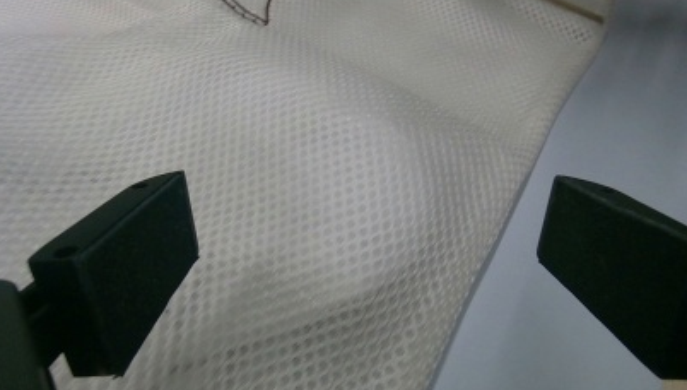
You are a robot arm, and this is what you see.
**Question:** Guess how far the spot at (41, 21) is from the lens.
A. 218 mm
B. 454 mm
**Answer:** A. 218 mm

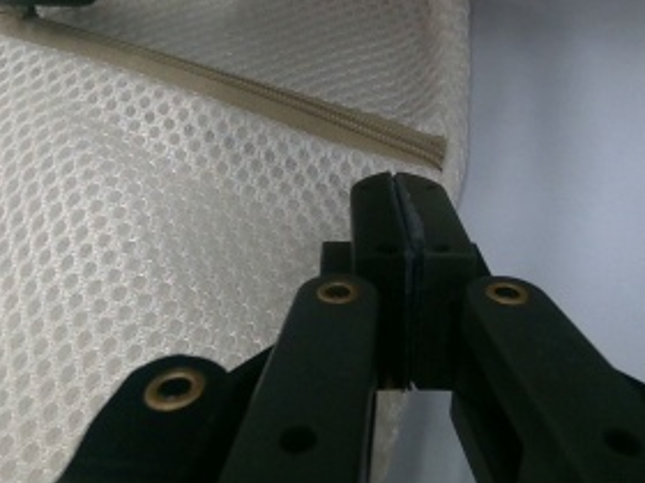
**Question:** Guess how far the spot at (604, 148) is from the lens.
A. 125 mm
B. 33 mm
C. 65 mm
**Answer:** A. 125 mm

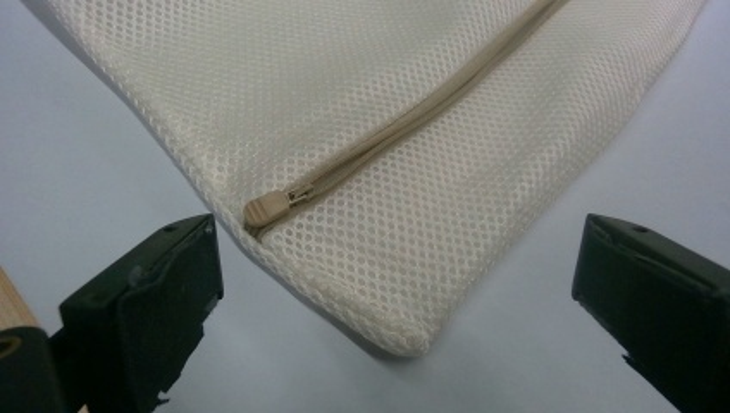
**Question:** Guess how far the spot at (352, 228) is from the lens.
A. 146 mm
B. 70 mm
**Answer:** A. 146 mm

